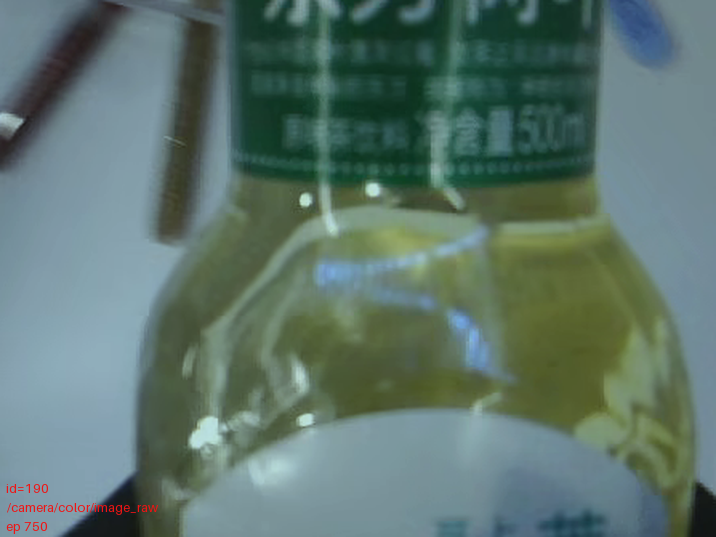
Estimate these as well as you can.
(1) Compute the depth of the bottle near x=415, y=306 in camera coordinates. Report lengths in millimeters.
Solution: About 70 mm
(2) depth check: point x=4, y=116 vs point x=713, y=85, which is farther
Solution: Point x=4, y=116
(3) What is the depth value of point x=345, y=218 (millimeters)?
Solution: About 73 mm
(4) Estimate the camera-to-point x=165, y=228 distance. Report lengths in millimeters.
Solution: About 358 mm
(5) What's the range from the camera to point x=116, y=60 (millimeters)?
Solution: About 384 mm
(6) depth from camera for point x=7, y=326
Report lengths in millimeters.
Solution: About 390 mm
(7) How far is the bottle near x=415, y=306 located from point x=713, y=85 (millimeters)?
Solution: About 264 mm
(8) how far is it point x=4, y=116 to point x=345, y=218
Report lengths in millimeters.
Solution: About 377 mm
